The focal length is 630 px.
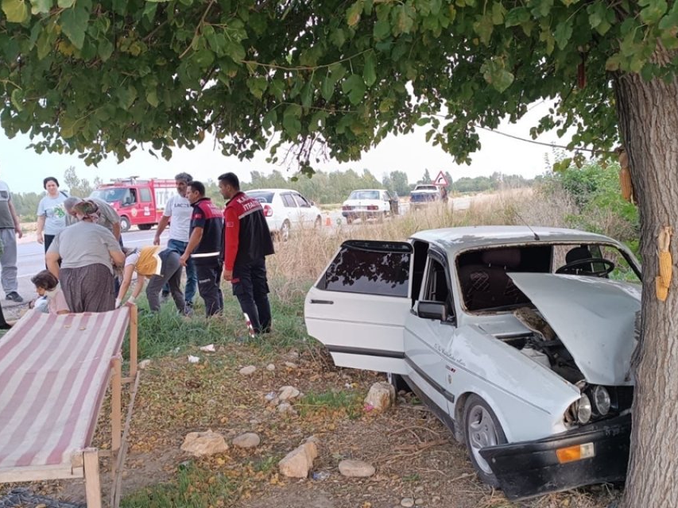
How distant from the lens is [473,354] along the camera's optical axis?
364cm

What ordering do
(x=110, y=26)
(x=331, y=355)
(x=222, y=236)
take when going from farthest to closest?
(x=222, y=236), (x=331, y=355), (x=110, y=26)

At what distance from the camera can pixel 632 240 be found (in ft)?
33.1

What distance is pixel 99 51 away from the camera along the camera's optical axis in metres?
2.71

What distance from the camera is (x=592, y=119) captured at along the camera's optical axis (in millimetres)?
5545

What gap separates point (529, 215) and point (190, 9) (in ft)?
32.0

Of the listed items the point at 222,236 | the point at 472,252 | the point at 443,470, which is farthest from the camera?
the point at 222,236

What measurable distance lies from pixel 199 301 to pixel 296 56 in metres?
5.56

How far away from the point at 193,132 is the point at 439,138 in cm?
225

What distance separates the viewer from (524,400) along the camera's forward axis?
314 cm

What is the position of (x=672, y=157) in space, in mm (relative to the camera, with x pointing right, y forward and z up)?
(1479, 2722, 428)

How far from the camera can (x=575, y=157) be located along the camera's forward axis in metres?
5.75

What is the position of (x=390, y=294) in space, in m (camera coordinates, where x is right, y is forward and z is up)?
(0.41, 4.95, -0.32)

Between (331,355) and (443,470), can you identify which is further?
(331,355)

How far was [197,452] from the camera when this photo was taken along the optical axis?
417 cm

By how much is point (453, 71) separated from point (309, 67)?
170 cm

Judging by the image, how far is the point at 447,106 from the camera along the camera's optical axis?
5.47 metres

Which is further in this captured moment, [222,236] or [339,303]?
[222,236]

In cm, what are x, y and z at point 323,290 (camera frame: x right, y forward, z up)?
(-13, 519, -31)

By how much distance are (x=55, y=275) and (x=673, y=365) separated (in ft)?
17.8

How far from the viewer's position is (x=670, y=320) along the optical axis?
9.16 ft

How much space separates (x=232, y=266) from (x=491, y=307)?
2.97 meters

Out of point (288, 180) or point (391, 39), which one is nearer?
point (391, 39)
